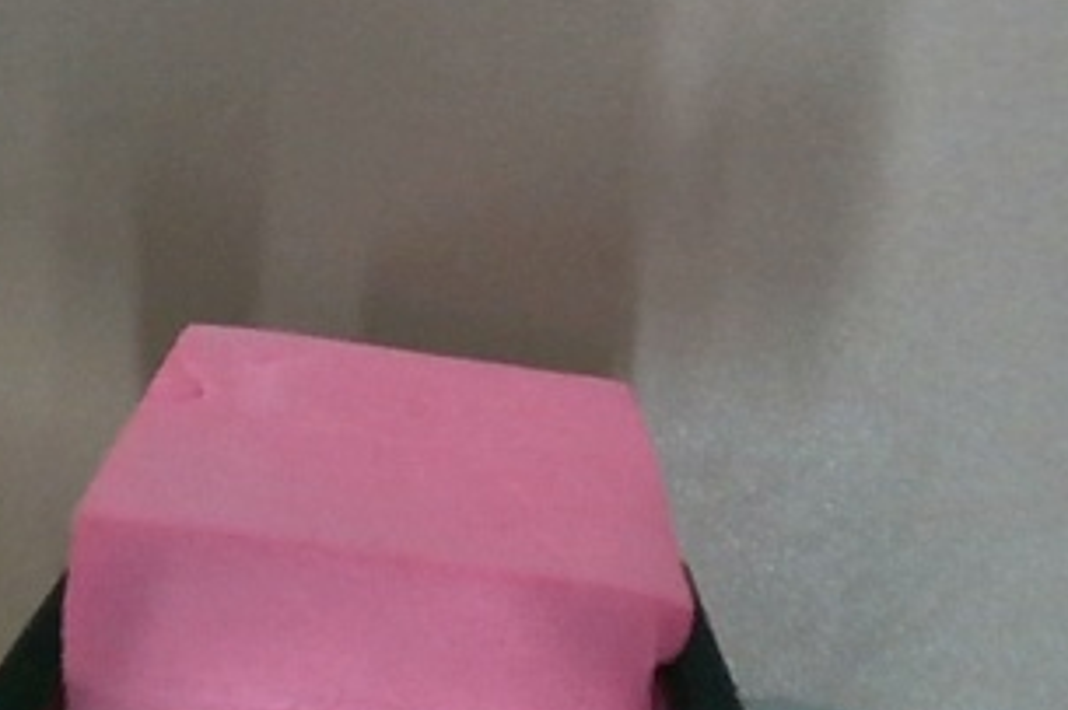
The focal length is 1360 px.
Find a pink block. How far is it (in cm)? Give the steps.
Location: (376, 603)
Endpoints: (66, 650), (652, 704)
Size in the image = √((652 - 66)² + (704 - 650)²) = 588 px
Real size ≈ 5.5 cm
Distance = focal length × real size / size in the image = 1360 × 5.5 / 588 = 12.7 cm
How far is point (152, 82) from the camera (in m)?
0.194
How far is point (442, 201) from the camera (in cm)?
19.1
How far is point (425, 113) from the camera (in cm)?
19.0
